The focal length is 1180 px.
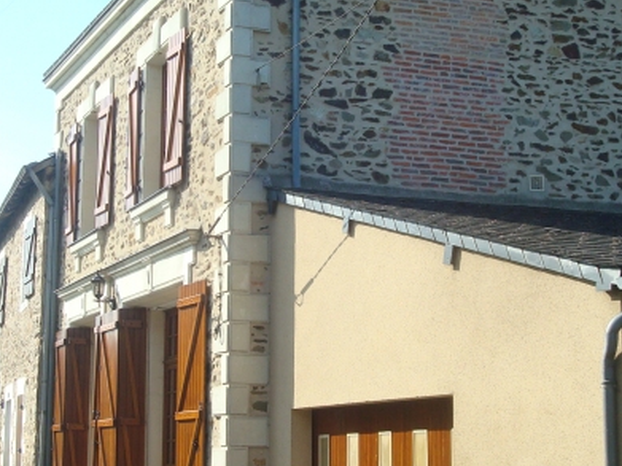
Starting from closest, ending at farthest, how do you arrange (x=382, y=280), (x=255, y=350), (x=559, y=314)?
(x=559, y=314), (x=382, y=280), (x=255, y=350)

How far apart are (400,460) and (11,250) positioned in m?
14.1

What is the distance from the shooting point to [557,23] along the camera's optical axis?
449 inches

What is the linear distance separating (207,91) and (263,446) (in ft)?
11.2

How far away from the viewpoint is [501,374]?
7130mm

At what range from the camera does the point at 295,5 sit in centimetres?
1075

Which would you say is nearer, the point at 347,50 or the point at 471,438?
the point at 471,438

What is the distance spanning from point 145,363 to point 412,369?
576cm

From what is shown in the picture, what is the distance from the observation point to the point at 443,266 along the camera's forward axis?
25.6 ft

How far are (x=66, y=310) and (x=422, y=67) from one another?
7124 millimetres

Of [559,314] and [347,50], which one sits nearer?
[559,314]

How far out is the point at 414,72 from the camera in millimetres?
10941

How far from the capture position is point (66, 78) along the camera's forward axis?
54.9 feet

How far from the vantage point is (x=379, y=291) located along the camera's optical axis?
8555mm

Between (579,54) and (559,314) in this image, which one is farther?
(579,54)

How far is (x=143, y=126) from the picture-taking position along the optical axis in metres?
13.1

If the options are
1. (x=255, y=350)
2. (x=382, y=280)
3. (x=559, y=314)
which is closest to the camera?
(x=559, y=314)

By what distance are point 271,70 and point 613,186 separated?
136 inches

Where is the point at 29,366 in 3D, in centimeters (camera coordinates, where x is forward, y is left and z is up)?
(1773, 426, -202)

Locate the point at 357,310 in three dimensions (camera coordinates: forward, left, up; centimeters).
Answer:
(888, -35, -59)

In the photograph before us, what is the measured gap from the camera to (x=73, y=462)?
14764 millimetres

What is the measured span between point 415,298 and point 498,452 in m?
1.37

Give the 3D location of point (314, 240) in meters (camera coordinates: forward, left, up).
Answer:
(9.63, -0.03, -0.06)
